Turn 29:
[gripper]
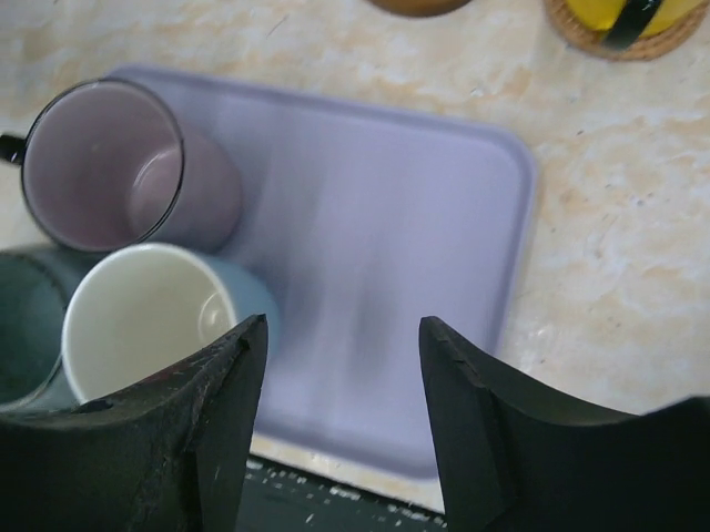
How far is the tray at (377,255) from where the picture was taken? 27.8 cm
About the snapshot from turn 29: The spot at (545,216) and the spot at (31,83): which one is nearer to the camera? The spot at (545,216)
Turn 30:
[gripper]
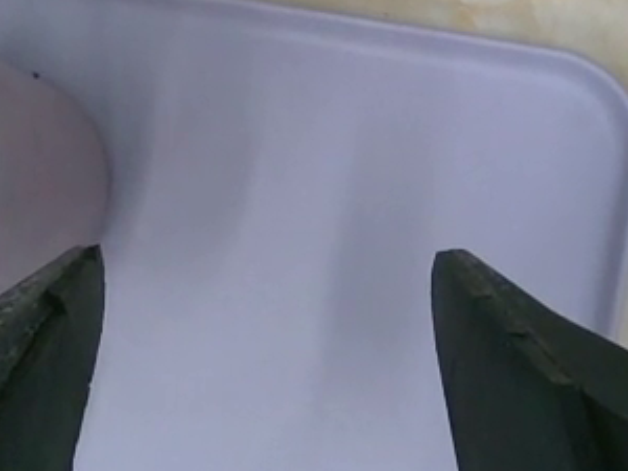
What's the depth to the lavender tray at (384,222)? 28.6 cm
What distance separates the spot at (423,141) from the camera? 28.4 cm
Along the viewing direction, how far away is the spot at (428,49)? 28.3 cm
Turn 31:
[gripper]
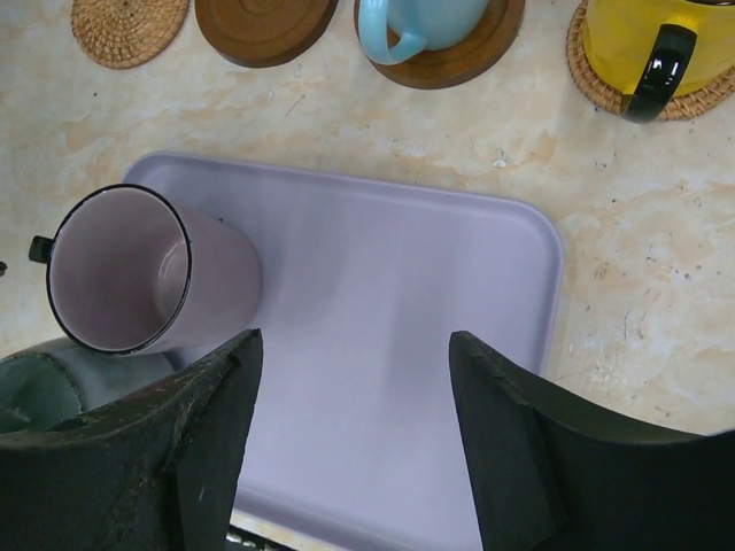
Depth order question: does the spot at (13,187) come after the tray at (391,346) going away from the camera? Yes
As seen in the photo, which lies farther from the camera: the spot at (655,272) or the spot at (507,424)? The spot at (655,272)
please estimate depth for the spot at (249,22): 31.7 cm
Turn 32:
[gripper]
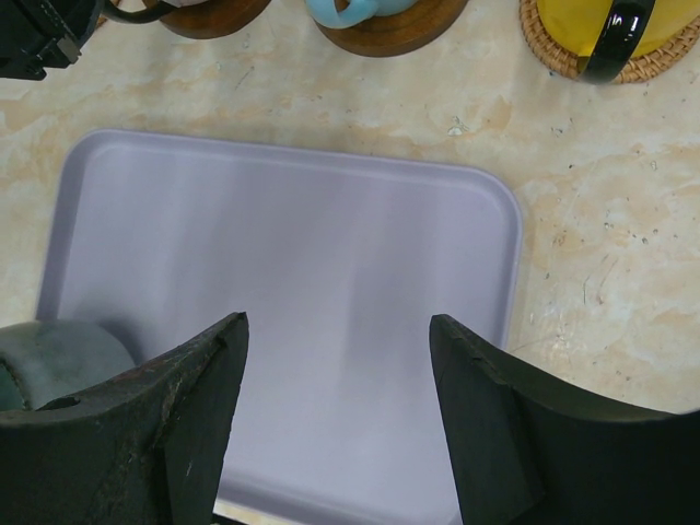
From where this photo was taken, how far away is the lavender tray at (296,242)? 27.0 cm
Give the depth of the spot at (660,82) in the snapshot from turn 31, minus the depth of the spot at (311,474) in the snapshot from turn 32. -7.6 cm
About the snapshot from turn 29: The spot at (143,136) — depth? 26.8 cm
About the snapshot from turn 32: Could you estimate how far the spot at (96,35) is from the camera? 31.3 cm
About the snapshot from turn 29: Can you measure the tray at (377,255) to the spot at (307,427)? 11.9 cm
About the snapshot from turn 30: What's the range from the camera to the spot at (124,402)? 30.1 cm
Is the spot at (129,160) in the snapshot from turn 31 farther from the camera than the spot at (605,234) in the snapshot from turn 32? Yes
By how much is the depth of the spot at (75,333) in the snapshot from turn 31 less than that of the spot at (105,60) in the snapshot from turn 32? 8.0 cm
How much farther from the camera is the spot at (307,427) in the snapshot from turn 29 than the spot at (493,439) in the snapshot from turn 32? 18.9 cm
